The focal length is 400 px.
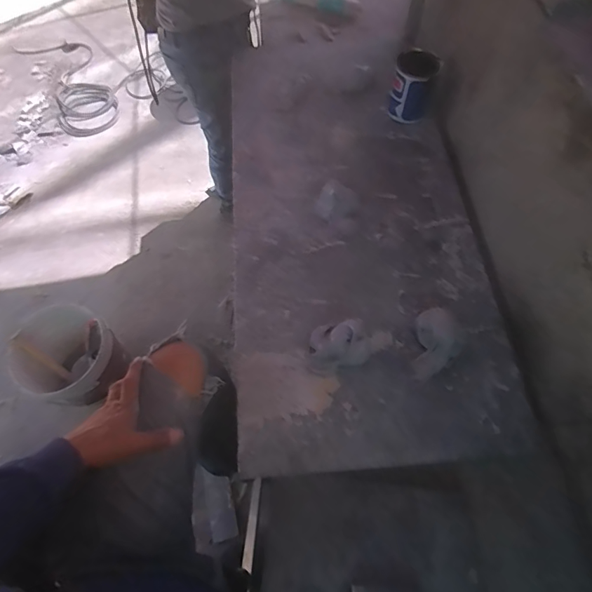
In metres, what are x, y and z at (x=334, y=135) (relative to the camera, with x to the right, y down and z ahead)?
(0.090, -0.378, 0.939)

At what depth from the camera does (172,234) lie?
1.754 meters

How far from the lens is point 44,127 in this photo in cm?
207.4

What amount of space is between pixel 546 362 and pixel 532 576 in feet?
1.027

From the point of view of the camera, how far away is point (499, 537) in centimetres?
60.5

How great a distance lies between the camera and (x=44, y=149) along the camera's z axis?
6.644ft

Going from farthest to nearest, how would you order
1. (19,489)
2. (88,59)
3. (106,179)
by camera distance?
(88,59)
(106,179)
(19,489)

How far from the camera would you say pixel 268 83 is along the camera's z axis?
972mm

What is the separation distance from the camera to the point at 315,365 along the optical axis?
0.692 m

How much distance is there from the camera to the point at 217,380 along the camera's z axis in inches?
26.35

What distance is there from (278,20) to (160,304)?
3.573 feet

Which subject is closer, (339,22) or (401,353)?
(401,353)

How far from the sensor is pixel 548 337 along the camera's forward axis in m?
0.633

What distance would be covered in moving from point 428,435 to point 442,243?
37.7 cm

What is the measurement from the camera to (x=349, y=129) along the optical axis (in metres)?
0.949

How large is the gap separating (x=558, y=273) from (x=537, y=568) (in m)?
0.436

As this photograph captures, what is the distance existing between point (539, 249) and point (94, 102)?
2.302 meters

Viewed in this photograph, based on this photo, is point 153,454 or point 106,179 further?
point 106,179

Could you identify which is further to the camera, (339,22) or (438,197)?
(339,22)

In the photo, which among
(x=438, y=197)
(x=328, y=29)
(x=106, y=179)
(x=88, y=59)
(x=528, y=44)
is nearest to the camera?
(x=528, y=44)

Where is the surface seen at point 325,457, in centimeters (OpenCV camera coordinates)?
(4.8, 25.8, 63.5)

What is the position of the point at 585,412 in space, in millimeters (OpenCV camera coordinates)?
(414, 167, 570)

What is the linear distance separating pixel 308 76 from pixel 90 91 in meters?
1.720
